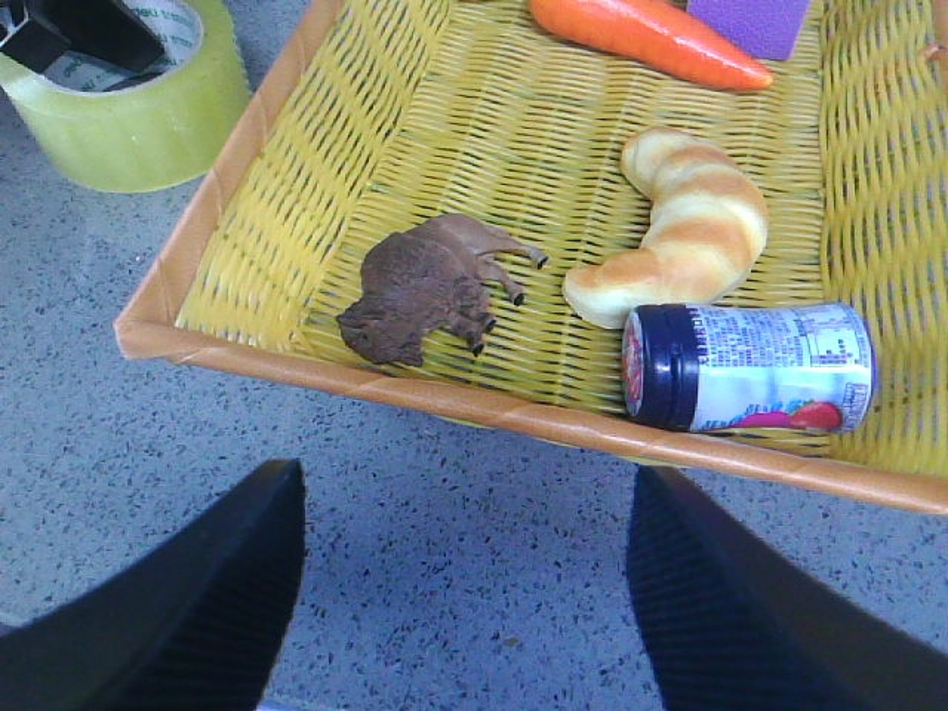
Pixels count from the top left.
**1 inch of clearance, enough for the small can? Format: JSON**
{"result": false}

**Please identify which of the small can and the croissant is nearest the camera. Format: JSON**
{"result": "small can"}

